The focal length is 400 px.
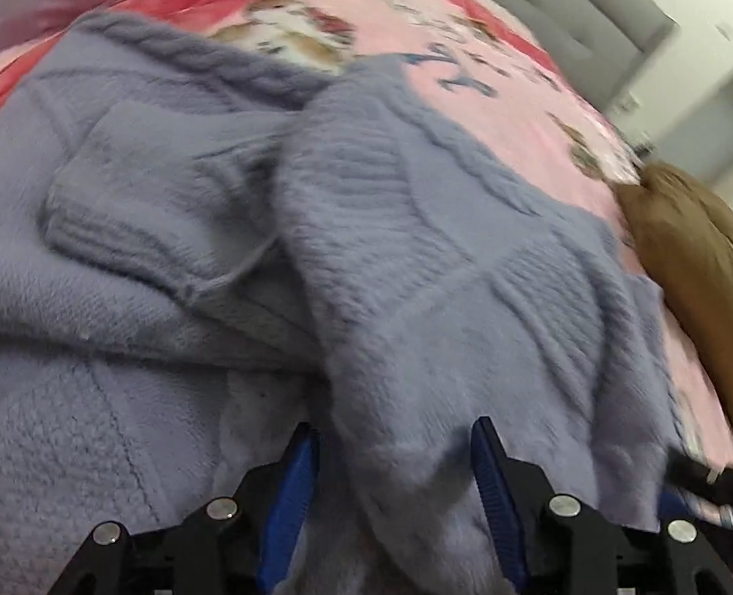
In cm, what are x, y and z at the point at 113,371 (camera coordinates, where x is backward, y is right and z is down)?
(-10.2, -7.6, 2.0)

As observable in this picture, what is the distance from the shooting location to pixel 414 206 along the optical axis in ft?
0.50

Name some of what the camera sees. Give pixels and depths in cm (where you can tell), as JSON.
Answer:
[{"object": "lavender cable-knit sweater", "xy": [436, 288]}, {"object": "brown pillow", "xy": [712, 275], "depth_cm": 36.1}]

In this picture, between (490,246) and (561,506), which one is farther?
(490,246)

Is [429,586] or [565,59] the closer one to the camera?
[429,586]

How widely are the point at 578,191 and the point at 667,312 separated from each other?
201 mm

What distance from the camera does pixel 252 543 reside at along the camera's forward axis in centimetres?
6.6

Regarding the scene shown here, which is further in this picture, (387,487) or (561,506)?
(387,487)

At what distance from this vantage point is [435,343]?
0.12 meters

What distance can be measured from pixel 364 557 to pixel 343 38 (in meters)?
0.43

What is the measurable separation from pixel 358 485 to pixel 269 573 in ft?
0.16

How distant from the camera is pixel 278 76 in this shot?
182 millimetres

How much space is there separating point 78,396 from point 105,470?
22mm

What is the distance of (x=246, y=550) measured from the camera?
0.210 feet

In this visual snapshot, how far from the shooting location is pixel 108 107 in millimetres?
134

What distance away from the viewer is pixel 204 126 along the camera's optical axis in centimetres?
15.3

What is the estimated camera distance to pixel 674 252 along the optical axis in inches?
15.17

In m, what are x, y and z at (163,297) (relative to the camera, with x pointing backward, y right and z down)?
(-0.117, -0.064, -0.001)
